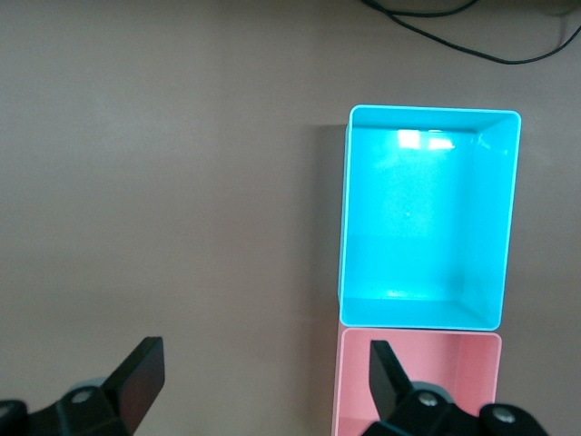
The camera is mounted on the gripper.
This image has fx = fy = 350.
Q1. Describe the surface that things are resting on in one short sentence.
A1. Things are resting on a plain, smooth greyish-beige surface.

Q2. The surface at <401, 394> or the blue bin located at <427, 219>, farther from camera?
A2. the blue bin located at <427, 219>

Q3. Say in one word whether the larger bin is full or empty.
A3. Empty

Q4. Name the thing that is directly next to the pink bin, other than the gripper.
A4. the blue bin

